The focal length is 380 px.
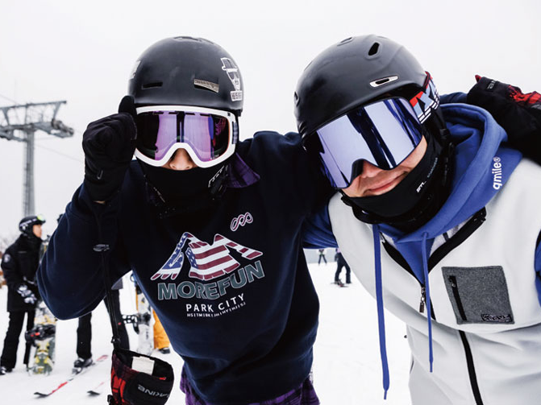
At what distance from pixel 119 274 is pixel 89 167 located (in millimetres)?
570

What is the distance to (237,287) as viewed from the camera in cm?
162

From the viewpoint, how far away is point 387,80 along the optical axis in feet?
4.86

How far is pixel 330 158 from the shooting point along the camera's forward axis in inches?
59.8

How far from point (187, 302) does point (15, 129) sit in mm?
18345

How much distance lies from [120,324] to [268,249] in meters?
3.64

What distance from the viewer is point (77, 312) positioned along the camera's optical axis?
1.69m

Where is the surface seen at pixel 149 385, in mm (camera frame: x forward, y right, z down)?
(1546, -486, 736)

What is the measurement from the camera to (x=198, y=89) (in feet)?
5.67

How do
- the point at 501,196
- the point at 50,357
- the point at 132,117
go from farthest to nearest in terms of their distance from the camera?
1. the point at 50,357
2. the point at 132,117
3. the point at 501,196

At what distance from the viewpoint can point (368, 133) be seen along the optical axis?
1445 millimetres

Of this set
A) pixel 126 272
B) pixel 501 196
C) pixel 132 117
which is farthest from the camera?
pixel 126 272

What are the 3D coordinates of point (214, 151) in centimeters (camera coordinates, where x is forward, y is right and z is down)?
(168, -24, -22)

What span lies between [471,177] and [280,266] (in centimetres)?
81

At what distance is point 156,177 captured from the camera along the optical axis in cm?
170

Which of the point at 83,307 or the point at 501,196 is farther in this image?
the point at 83,307

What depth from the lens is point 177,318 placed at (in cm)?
167

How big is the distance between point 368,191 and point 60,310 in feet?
4.52

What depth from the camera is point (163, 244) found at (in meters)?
1.67

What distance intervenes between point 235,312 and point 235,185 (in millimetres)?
542

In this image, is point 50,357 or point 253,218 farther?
point 50,357

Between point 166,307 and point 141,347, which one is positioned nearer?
point 166,307

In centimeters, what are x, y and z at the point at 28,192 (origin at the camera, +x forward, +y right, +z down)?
(1431, -899, -36)
